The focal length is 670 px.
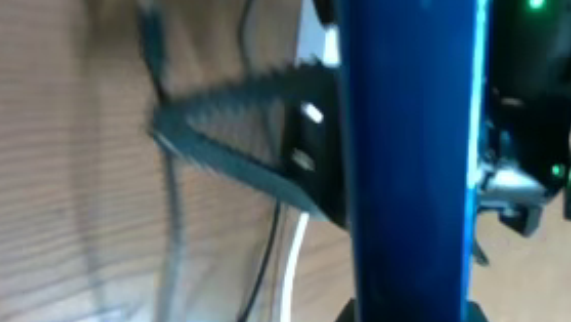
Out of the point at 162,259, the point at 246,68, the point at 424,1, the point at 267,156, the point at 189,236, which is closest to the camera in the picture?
the point at 424,1

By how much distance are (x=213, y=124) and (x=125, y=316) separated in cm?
14.7

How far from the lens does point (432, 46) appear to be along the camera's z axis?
5.0 centimetres

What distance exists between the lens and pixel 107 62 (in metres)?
0.327

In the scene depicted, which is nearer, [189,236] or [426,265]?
[426,265]

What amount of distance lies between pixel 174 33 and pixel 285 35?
15.4 centimetres

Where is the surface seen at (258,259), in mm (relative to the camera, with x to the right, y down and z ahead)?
(-18, 75, 536)

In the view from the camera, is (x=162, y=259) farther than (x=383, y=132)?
Yes

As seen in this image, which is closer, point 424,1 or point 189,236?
point 424,1

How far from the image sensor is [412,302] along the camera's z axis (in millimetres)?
63

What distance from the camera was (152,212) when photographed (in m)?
0.387

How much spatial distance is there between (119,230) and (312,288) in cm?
34.0

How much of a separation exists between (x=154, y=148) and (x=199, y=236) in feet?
0.283

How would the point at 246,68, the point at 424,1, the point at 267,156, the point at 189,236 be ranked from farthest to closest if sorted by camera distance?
the point at 246,68 → the point at 189,236 → the point at 267,156 → the point at 424,1

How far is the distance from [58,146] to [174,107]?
0.195ft

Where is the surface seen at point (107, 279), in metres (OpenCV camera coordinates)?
(-0.086, 0.058, 0.361)

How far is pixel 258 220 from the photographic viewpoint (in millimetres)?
526

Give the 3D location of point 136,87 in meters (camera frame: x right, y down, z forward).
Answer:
(-0.073, -0.038, 0.351)

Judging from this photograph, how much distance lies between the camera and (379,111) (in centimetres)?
5.3

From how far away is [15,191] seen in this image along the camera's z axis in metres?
0.291

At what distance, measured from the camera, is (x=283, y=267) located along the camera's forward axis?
588 mm

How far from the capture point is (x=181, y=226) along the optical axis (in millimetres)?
418

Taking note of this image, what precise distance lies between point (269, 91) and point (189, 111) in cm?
3.3
